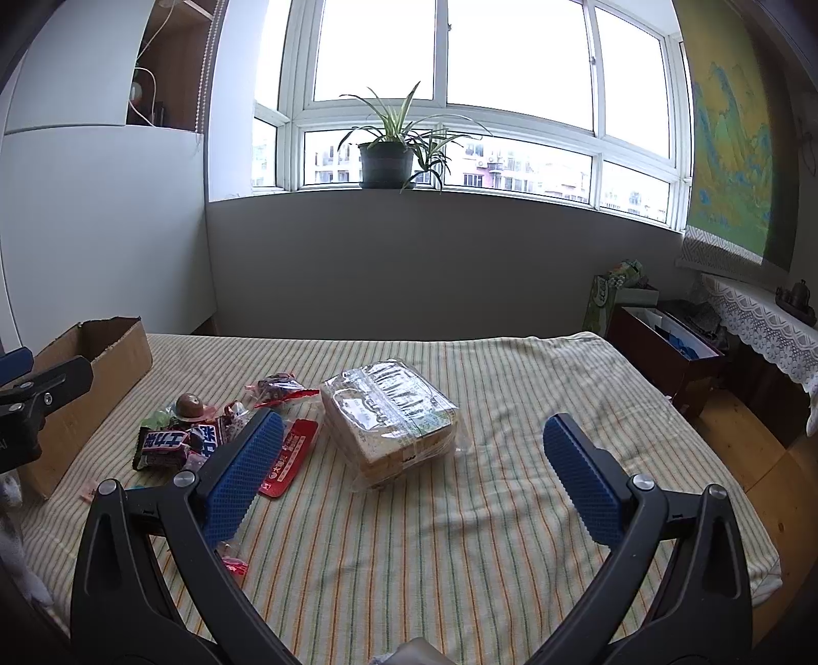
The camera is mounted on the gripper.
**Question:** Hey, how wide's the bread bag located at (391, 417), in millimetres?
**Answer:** About 86mm.

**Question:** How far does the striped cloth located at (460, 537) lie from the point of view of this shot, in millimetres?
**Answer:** The depth is 157mm.

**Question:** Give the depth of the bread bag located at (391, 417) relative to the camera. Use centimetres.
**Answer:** Roughly 21.3cm from the viewpoint.

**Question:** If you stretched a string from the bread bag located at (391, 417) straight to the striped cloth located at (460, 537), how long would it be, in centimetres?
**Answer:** 9.5cm or so.

